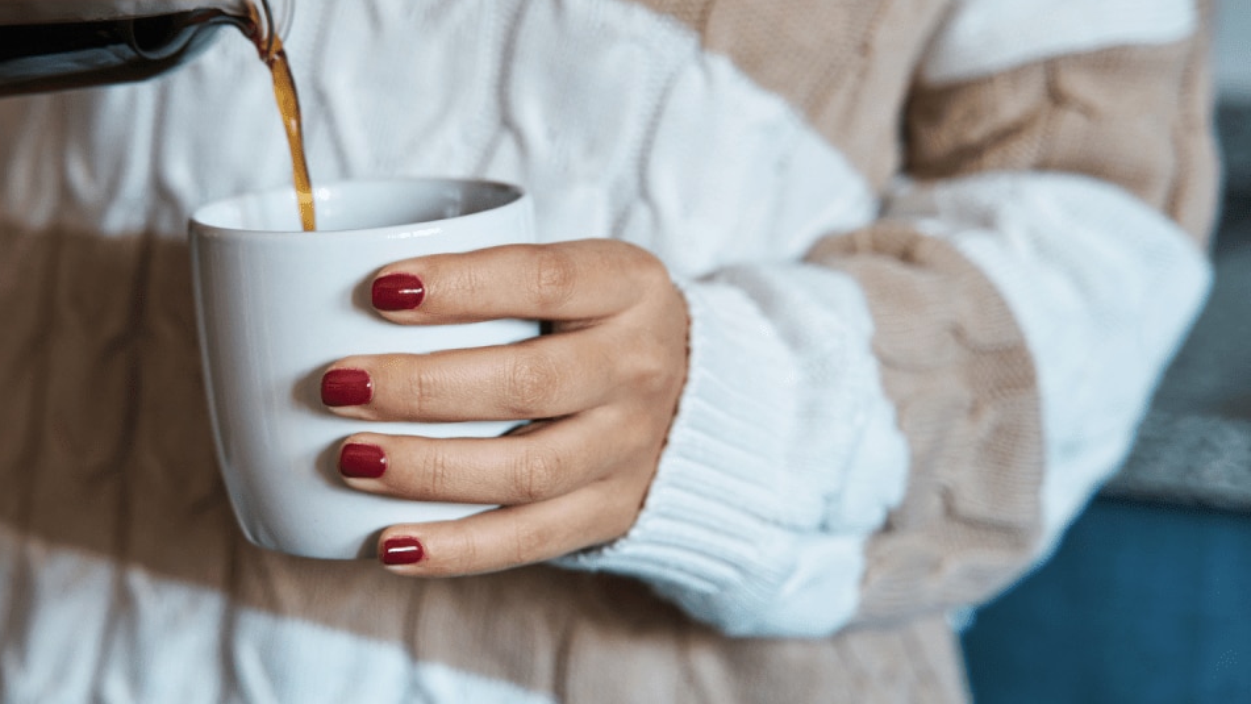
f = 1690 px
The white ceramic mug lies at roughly 15.5 inches from the camera.
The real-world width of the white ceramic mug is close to 3.2 inches.
